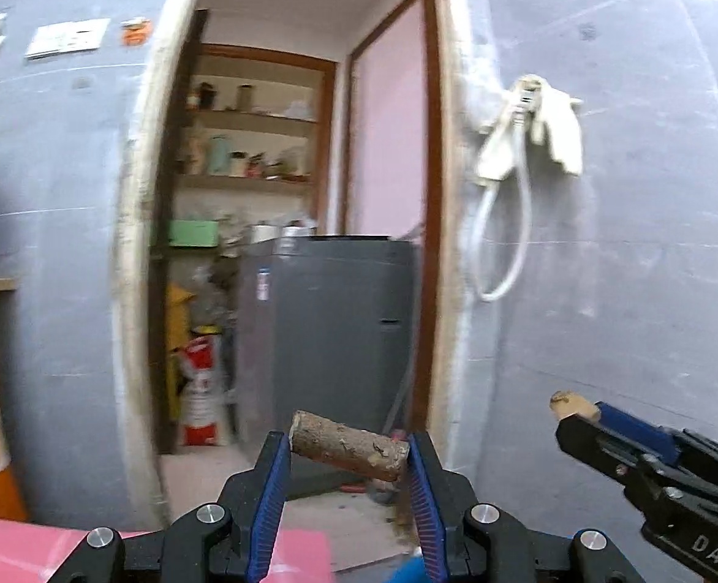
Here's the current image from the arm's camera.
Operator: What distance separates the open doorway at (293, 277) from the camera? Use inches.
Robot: Depth: 41.7 in.
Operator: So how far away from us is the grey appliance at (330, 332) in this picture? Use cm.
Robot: The depth is 112.5 cm.
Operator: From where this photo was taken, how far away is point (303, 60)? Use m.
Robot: The depth is 1.893 m.
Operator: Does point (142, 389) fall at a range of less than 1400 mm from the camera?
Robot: Yes.
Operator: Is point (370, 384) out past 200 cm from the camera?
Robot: No.
